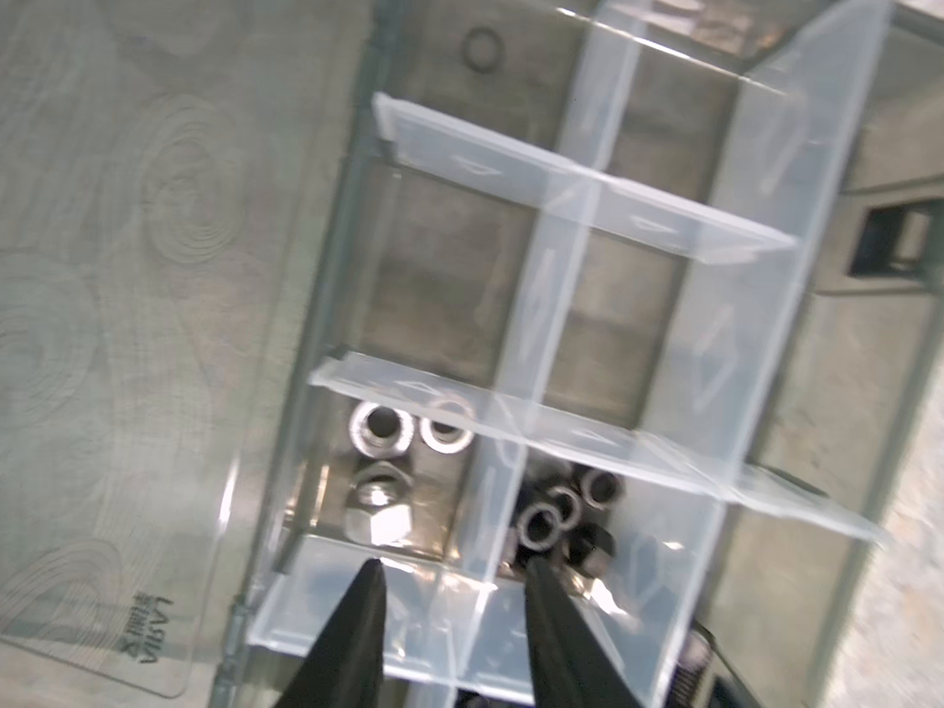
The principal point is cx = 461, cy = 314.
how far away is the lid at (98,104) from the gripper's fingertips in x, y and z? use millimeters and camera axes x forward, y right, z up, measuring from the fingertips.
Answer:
(69, -133, 129)
